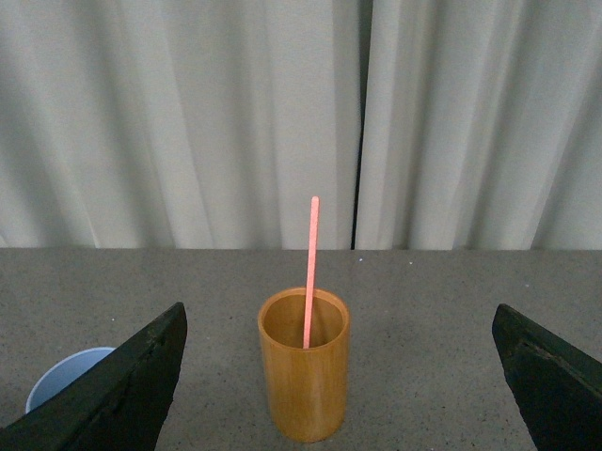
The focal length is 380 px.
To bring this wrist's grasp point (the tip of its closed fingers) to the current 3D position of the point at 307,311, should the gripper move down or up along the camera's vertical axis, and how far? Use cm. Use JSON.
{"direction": "down", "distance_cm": 5.3}

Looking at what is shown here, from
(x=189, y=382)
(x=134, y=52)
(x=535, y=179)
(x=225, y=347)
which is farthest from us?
(x=535, y=179)

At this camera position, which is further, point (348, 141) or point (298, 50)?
point (348, 141)

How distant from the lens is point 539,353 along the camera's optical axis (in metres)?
0.081

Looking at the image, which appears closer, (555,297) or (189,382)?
(189,382)

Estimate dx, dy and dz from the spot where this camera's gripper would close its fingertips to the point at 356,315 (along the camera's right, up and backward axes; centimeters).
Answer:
(6.6, -9.3, -40.9)

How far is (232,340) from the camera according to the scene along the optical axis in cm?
47.3

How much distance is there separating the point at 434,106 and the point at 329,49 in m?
0.186

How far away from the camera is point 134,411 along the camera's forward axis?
2.98 inches

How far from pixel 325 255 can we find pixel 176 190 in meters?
0.269

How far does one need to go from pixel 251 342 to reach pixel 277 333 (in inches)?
4.94

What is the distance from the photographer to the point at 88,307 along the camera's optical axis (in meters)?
0.532

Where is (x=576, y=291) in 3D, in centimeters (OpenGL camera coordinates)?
(40.3, -9.0, -54.5)

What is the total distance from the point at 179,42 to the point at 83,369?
0.397 metres

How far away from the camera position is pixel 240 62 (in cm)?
52.7

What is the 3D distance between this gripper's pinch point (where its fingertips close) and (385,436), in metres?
0.324

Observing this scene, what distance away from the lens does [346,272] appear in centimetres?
59.4

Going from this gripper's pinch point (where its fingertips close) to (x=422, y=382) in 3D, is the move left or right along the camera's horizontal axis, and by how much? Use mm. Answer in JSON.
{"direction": "right", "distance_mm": 126}

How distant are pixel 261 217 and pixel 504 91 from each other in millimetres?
429

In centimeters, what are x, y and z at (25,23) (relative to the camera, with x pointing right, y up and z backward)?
(-35.7, 26.8, -48.1)

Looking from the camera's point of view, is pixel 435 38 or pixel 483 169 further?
pixel 483 169

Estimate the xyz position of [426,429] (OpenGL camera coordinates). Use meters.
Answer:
(0.123, -0.197, -0.367)

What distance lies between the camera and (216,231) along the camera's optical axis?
2.109 feet

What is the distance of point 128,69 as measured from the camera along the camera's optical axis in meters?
0.539

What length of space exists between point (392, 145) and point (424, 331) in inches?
10.54

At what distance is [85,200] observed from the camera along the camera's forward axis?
0.622 m

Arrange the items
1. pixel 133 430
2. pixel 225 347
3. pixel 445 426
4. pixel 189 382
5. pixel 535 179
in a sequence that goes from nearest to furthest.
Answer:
pixel 133 430 < pixel 445 426 < pixel 189 382 < pixel 225 347 < pixel 535 179
